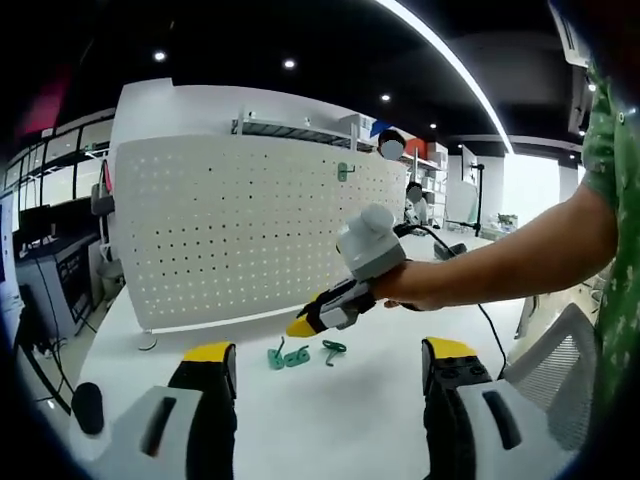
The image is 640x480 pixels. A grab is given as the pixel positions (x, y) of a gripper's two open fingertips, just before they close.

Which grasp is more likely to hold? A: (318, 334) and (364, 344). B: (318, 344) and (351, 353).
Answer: B

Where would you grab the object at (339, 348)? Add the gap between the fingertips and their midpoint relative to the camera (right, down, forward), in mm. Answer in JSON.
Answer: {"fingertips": [[310, 342], [358, 354]], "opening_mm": 90, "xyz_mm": [15, 183, 342]}

